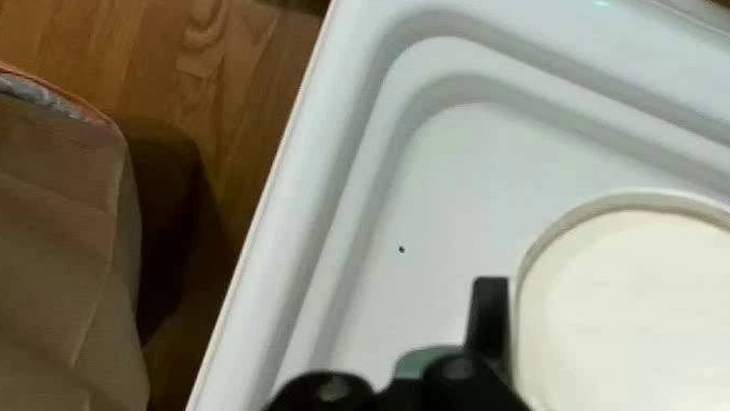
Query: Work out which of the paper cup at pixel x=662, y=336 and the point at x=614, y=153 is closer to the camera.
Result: the paper cup at pixel x=662, y=336
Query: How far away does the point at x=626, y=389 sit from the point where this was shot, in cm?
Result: 14cm
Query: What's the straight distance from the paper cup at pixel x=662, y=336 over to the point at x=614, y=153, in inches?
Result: 6in
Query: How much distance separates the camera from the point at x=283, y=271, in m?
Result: 0.26m
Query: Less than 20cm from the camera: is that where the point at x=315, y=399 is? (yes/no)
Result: yes
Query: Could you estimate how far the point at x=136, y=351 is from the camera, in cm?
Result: 51cm
